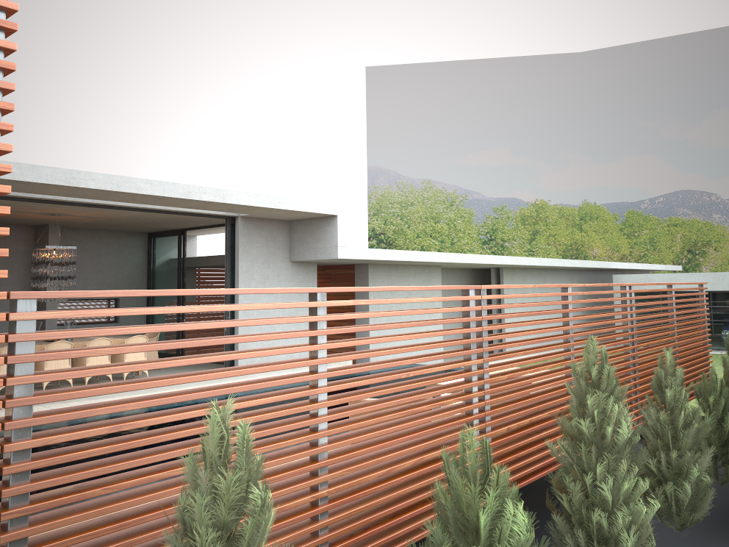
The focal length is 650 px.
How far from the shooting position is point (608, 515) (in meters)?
5.00

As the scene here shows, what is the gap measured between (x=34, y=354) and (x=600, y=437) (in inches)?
155

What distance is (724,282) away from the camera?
23.0 m

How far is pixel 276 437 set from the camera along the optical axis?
12.6ft

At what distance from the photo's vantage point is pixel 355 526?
415 centimetres

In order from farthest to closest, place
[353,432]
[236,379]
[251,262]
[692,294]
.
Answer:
[251,262] > [236,379] > [692,294] > [353,432]

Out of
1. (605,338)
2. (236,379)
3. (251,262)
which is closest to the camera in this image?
(605,338)

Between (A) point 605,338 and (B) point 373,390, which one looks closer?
(B) point 373,390

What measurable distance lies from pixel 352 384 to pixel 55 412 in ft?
5.98

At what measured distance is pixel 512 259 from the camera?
19481 mm

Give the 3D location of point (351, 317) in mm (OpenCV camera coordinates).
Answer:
(-82, 281, 4174)

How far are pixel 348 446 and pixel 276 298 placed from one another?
33.6 ft

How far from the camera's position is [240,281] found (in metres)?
13.6

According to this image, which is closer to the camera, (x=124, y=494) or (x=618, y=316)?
(x=124, y=494)

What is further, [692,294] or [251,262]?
[251,262]

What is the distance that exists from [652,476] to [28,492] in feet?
18.9

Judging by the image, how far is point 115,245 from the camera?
1665 cm

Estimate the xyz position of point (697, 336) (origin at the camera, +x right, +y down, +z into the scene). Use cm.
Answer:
(531, 100, 1046)

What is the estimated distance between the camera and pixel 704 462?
6.41 meters

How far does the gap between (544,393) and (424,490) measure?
199 centimetres

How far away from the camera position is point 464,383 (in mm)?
5230

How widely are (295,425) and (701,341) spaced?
8872 mm

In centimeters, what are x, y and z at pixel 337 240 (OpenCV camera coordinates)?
(-57, -71, 1371)
